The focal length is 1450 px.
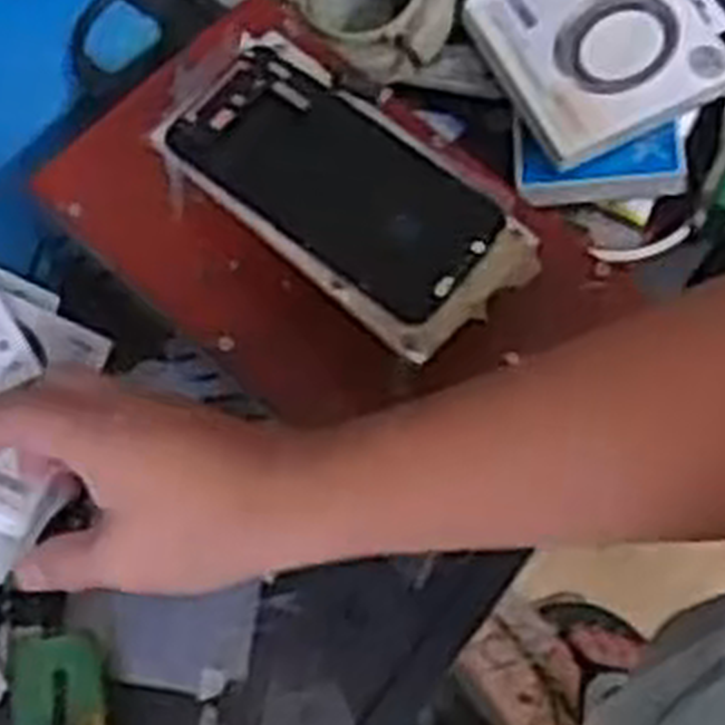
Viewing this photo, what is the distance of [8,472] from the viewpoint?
65.9 centimetres

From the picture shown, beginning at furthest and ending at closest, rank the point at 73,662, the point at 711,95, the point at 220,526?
the point at 711,95, the point at 73,662, the point at 220,526

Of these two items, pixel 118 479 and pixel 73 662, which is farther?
pixel 73 662

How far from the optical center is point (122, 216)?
2.235 ft

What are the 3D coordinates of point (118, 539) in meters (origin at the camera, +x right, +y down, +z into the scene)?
(-0.096, 0.069, 0.575)

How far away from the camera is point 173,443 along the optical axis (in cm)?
57.2

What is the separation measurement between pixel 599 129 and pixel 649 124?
0.085 feet

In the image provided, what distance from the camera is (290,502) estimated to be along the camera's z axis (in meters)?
0.56

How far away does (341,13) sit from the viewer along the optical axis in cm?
82.9

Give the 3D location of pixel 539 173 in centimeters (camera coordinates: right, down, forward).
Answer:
(9.1, -9.8, 75.1)

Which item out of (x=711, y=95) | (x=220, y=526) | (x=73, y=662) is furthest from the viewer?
(x=711, y=95)

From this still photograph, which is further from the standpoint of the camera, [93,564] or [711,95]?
[711,95]

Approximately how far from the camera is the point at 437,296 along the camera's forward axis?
61.4 centimetres

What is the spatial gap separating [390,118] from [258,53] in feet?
0.23

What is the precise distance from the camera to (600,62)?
764mm

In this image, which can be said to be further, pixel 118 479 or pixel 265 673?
pixel 265 673

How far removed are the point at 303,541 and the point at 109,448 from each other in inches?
3.45

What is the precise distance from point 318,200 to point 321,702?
238 millimetres

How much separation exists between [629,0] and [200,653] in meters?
0.40

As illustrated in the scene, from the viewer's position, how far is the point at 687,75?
2.424ft

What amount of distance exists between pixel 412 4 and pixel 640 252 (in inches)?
6.91

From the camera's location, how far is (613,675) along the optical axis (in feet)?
4.63

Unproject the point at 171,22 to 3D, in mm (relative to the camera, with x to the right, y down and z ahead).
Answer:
(-111, -197, 826)
